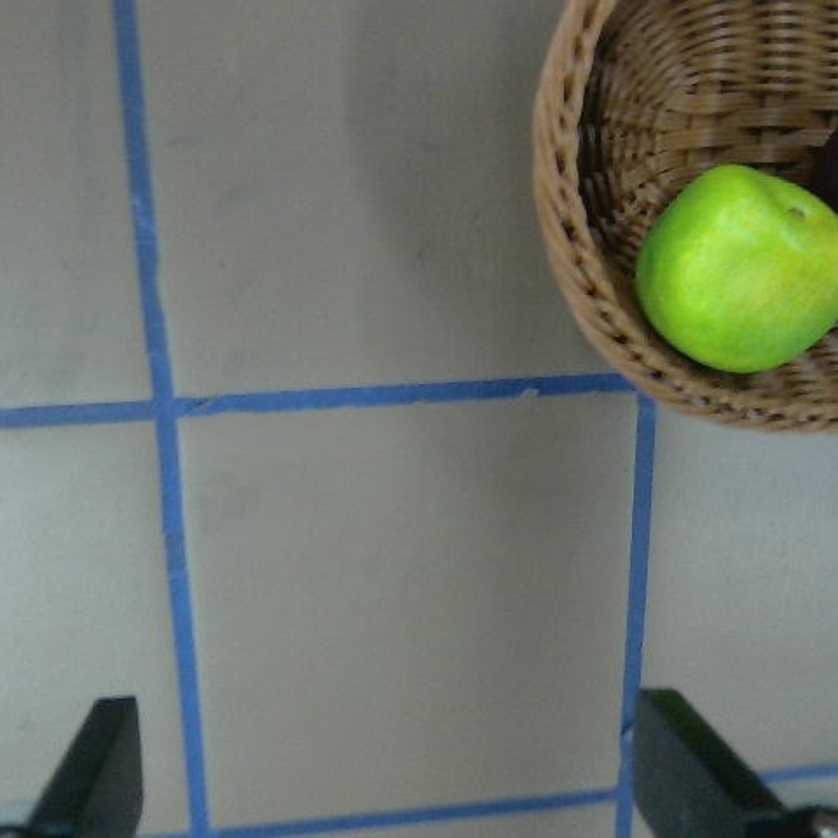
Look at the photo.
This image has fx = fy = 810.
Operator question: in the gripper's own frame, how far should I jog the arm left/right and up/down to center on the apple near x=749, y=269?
right 155 mm and up 98 mm
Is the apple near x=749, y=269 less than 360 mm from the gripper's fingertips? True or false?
true
